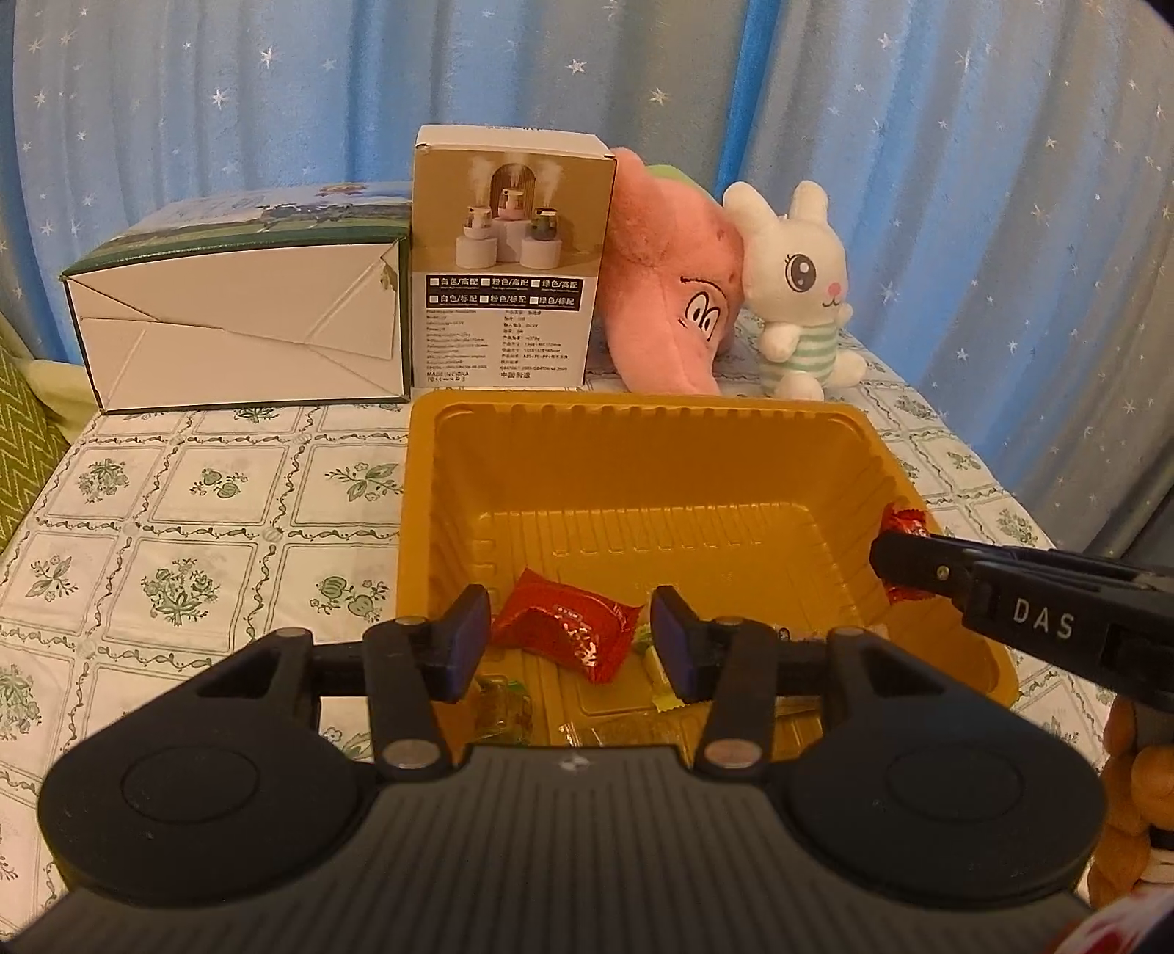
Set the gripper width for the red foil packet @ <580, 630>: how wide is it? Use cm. ~3.4 cm
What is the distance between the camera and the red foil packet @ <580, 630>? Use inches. ~8.9 in
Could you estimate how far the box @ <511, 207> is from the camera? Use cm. ~33.1 cm
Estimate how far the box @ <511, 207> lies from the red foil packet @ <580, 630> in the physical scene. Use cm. ~26.5 cm
